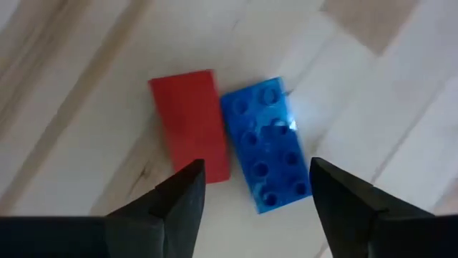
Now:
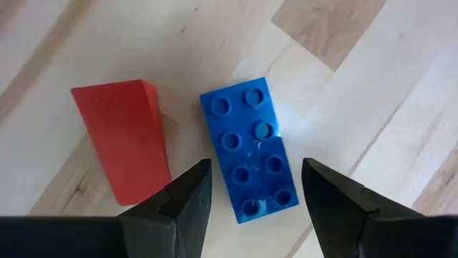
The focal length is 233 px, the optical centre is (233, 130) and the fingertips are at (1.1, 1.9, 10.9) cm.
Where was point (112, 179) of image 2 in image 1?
[177, 165]
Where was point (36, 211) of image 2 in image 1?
[107, 194]
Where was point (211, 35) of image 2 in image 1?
[260, 28]
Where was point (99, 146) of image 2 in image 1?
[169, 134]
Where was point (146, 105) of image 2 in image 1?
[213, 94]
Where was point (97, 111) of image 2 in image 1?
[171, 100]
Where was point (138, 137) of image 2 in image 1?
[204, 123]
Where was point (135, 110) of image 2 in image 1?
[203, 98]
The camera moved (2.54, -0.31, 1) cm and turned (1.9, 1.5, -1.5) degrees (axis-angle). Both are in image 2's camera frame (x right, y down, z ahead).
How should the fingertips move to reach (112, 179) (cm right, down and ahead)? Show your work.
In image 1: (177, 165)
Lens distortion: small
Corrected for the turn = (177, 165) rotated by (-1.9, -1.5, 1.5) degrees = (169, 172)
Disparity in x = 169 − 112 = 57 px
Pixels from centre = 169 − 233 = -64 px
Depth = (focal length × move right − pixels from centre × move ahead) ÷ disparity = (233 × 2.54 − (-64) × 1) ÷ 57 = (591.82 − (-64)) ÷ 57 = 655.82 ÷ 57 = 11.5 cm
Right of the camera = (x − centre x) × depth ÷ focal length = (112 − 233) × 11.5 ÷ 233 = -6.0 cm
Down from the camera = (y − centre y) × depth ÷ focal length = (179 − 130) × 11.5 ÷ 233 = 2.4 cm
Offset = (right, down, depth) − fingertips = (-6.0, 2.4, 11.5) − (1.1, 1.9, 10.9) = (-7.1, 0.5, 0.6) cm
Between the fingers? no
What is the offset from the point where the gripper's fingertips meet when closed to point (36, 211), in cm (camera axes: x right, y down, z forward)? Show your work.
In image 1: (107, 194)
Lens distortion: small
Corrected for the turn = (107, 194) rotated by (-1.9, -1.5, 1.5) degrees = (96, 200)
Disparity in x = 96 − 36 = 60 px
Pixels from centre = 96 − 233 = -137 px
Depth = (focal length × move right − pixels from centre × move ahead) ÷ disparity = (233 × 2.54 − (-137) × 1) ÷ 60 = (591.82 − (-137)) ÷ 60 = 728.82 ÷ 60 = 12.1 cm
Right of the camera = (x − centre x) × depth ÷ focal length = (36 − 233) × 12.1 ÷ 233 = -10.2 cm
Down from the camera = (y − centre y) × depth ÷ focal length = (211 − 130) × 12.1 ÷ 233 = 4.2 cm
Offset = (right, down, depth) − fingertips = (-10.2, 4.2, 12.1) − (1.1, 1.9, 10.9) = (-11.3, 2.3, 1.2) cm
Between the fingers? no
